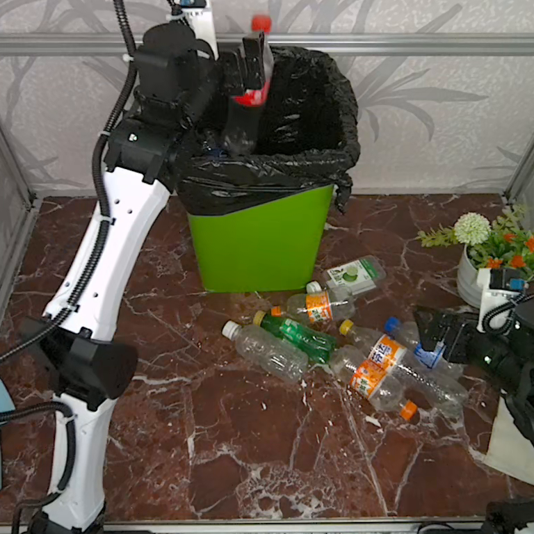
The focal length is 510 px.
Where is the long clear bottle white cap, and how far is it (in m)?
(257, 343), 0.919 m
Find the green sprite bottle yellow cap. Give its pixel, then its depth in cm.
(318, 345), 91.5 cm
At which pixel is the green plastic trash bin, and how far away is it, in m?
(274, 253), 0.997 m
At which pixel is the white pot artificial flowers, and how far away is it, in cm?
(503, 244), 95.7 cm
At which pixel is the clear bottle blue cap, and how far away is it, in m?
(410, 361), 0.918 m
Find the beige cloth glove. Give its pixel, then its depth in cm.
(507, 444), 85.3 cm
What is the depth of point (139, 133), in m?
0.561
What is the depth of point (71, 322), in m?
0.518
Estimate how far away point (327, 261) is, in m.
1.118
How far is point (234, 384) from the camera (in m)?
0.933
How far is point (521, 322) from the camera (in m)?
0.609
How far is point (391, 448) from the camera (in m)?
0.858
